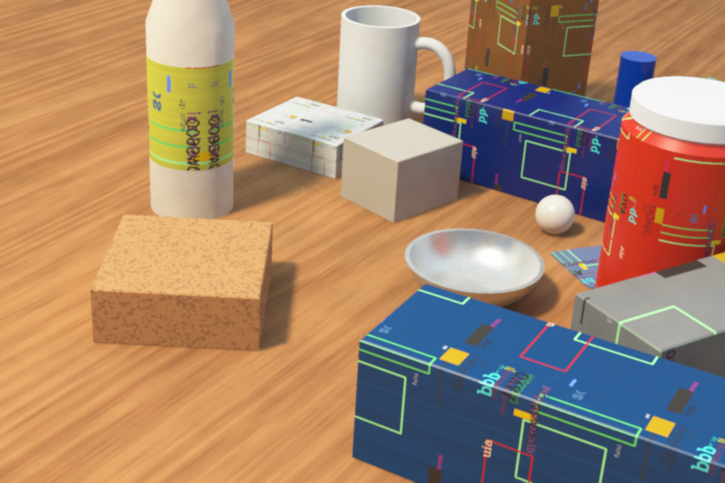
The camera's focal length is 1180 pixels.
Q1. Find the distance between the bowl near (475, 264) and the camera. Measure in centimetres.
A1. 79.2

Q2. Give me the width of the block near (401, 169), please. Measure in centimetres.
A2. 8.8

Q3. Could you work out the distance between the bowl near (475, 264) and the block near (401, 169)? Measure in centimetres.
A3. 9.5

